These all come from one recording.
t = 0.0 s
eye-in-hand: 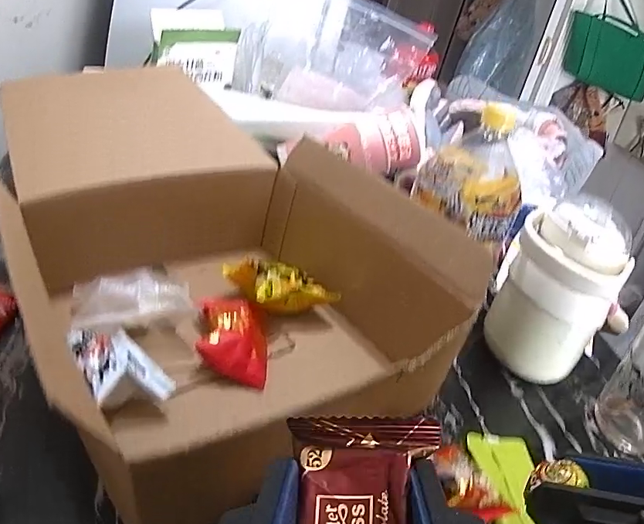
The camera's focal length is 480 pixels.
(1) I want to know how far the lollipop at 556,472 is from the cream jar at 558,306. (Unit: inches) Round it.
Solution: That's roughly 8 inches.
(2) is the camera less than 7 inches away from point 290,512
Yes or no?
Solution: yes
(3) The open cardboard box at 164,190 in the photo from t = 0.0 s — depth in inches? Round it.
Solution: 14 inches from the camera.
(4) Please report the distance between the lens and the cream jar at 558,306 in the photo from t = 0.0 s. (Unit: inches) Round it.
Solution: Somewhere near 13 inches.
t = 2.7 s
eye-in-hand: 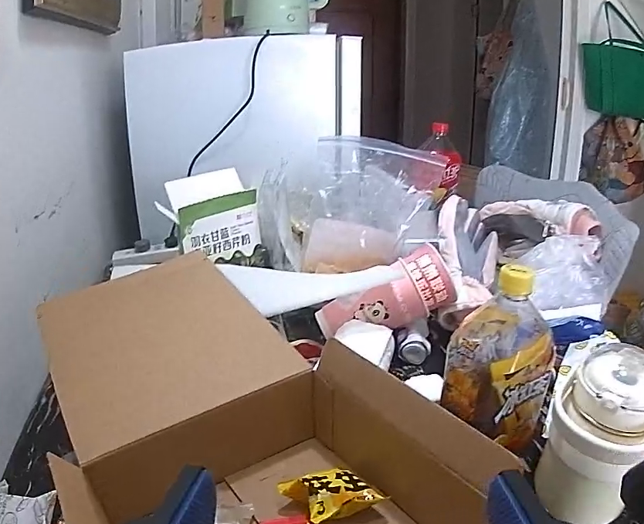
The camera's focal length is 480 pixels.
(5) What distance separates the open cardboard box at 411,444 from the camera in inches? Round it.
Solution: Around 14 inches.
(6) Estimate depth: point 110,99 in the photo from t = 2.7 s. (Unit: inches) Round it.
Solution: I'd say 41 inches.
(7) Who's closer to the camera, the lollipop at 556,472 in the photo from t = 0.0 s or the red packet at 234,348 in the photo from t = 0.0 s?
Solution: Going with the lollipop.
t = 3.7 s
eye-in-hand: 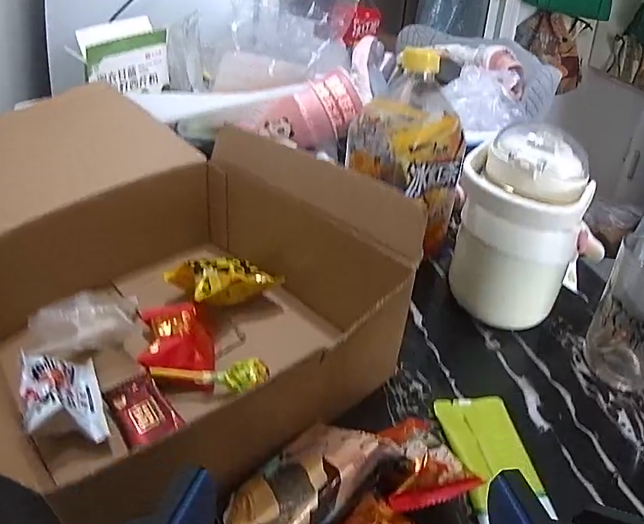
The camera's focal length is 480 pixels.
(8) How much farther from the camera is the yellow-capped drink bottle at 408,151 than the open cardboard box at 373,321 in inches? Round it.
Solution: Close to 4 inches.
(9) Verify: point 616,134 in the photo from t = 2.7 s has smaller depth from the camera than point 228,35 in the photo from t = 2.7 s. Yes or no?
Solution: no
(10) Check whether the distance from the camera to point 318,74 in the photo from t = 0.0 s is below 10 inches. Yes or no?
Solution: no
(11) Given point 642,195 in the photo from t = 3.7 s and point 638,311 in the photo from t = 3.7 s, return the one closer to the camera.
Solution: That would be point 638,311 in the photo from t = 3.7 s.
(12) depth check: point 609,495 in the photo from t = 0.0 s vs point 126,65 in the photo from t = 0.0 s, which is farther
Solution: Point 126,65 in the photo from t = 0.0 s is further.
